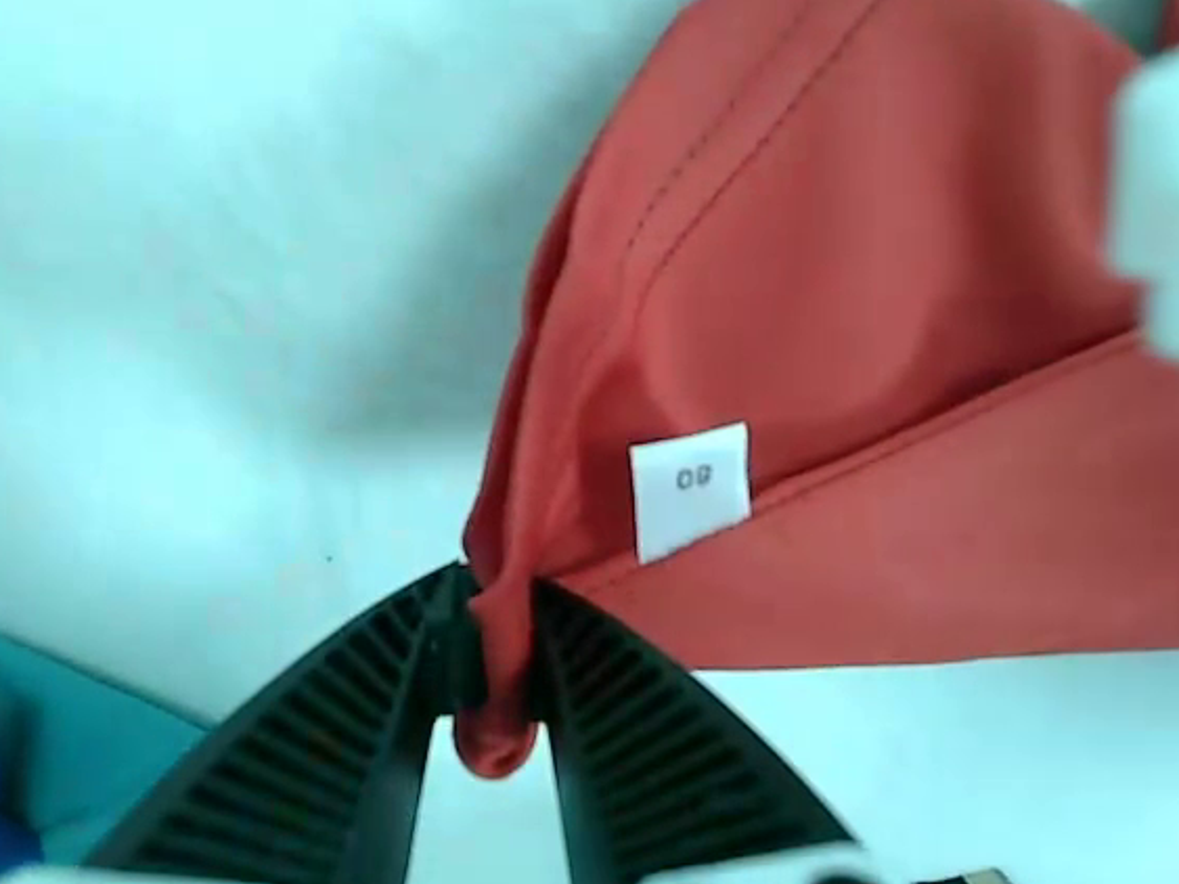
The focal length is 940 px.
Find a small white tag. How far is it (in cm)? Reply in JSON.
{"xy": [687, 489], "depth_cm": 16.1}
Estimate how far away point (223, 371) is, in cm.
16.3
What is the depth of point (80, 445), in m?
0.169
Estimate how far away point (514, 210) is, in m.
0.152
